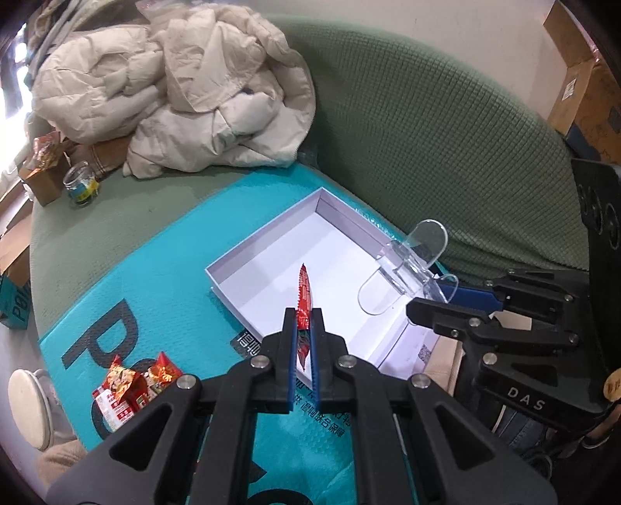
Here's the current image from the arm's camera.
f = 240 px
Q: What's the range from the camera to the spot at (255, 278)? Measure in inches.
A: 12.8 in.
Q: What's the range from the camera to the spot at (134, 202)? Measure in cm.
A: 38.7 cm.
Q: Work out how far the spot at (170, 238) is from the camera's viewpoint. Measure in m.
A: 0.346 m.
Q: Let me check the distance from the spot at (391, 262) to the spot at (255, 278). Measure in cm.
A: 21.8 cm.
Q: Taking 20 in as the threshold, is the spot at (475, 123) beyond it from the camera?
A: No.
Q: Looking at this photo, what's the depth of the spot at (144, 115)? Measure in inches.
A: 14.6 in.
